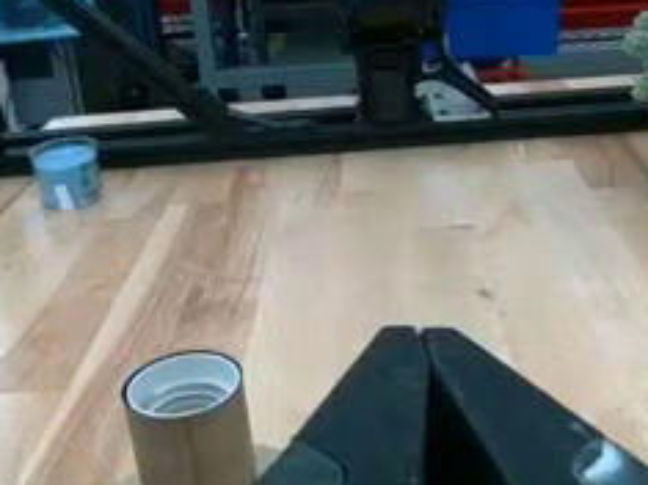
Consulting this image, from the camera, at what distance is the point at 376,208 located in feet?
2.04

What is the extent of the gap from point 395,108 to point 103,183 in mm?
242

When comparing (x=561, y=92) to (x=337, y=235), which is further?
(x=561, y=92)

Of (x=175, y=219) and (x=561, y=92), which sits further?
(x=561, y=92)

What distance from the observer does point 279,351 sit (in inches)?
18.17

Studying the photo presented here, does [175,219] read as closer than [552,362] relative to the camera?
No

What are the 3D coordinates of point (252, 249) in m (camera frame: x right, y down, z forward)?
(-0.046, 0.004, 0.579)

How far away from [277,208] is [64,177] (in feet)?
0.54

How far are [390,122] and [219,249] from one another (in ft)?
0.71

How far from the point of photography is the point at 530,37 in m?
2.27

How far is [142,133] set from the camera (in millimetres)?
777

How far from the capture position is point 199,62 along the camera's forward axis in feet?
7.59

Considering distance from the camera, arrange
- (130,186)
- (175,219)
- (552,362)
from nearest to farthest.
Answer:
(552,362)
(175,219)
(130,186)

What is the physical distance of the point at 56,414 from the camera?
0.43m

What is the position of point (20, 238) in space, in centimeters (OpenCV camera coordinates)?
(-21.1, -0.3, 62.7)

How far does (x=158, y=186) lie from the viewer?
702mm

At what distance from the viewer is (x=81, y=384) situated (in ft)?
1.47

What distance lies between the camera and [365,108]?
0.74m

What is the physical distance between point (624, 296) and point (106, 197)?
393mm

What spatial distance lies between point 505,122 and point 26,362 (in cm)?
41.8

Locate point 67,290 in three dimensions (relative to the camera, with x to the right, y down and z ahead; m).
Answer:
(-0.155, 0.029, 0.548)

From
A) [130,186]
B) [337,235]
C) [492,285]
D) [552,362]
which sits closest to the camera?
[552,362]

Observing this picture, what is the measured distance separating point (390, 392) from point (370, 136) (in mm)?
648
